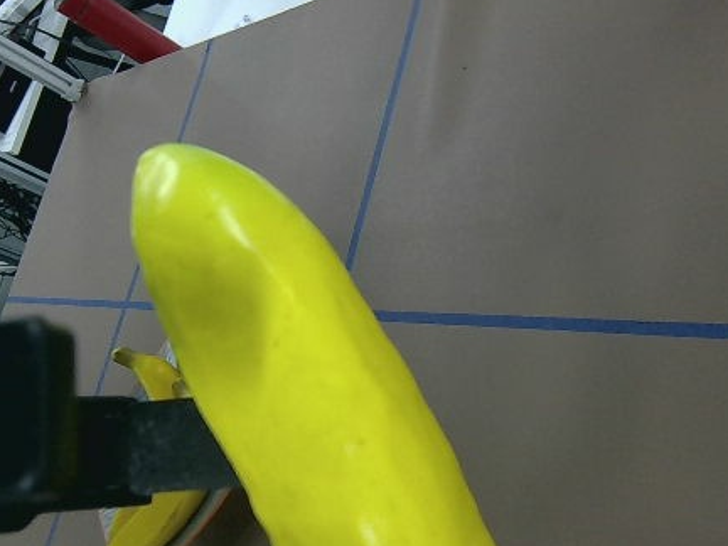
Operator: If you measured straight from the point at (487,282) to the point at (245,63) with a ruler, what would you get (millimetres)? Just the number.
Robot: 578
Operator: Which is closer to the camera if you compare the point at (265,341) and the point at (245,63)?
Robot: point at (265,341)
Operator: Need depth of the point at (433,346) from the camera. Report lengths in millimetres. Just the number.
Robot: 660
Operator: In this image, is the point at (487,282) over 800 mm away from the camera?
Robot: No
